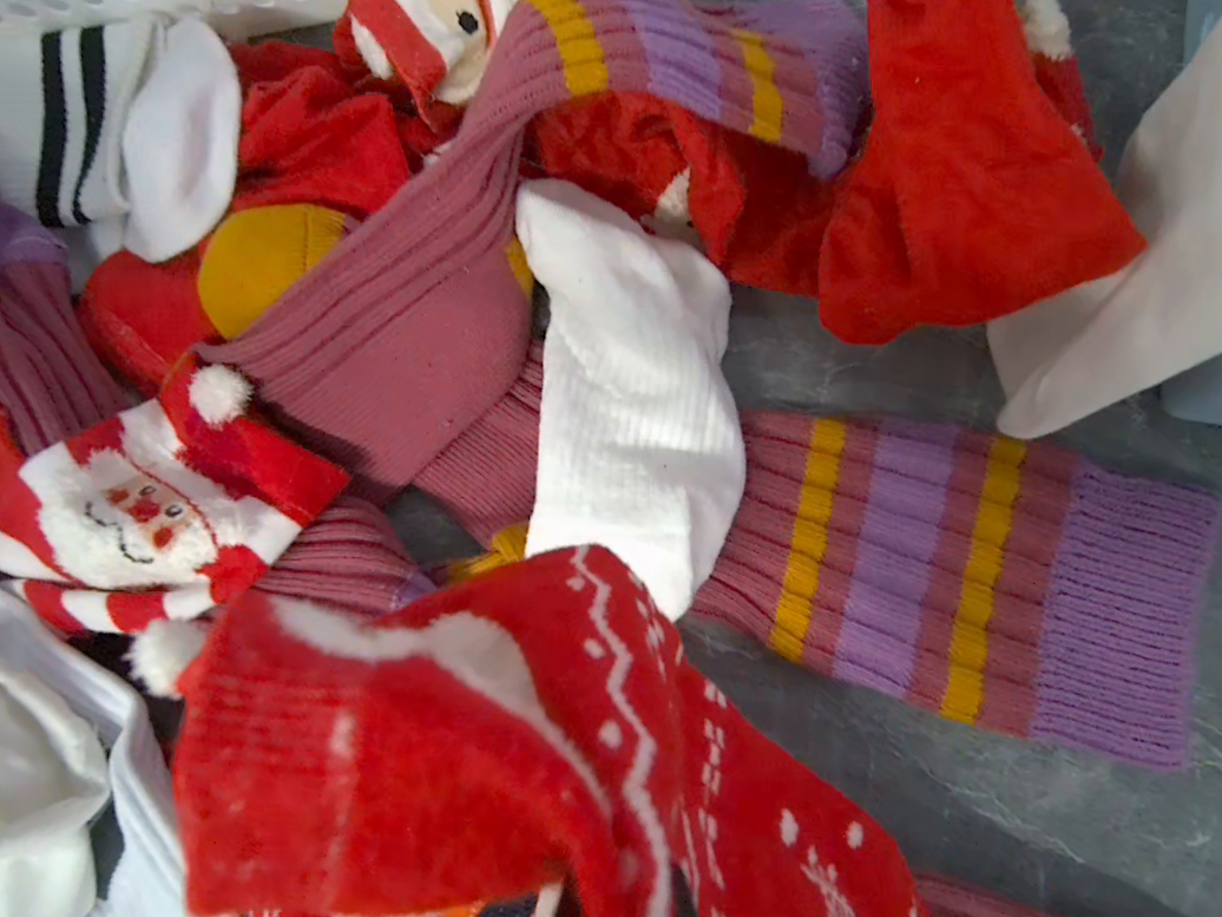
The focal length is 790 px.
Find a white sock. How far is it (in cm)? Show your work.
Location: (641, 470)
Endpoints: (541, 401), (730, 395)
Span in the image = √((730 − 541)² + (401 − 395)²) = 189 px
True span ≈ 5.6 cm
Distance = focal length × true span / span in the image = 790 × 5.6 / 189 = 23.4 cm
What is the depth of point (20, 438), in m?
0.254
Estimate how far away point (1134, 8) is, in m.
0.256
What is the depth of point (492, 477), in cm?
26.4
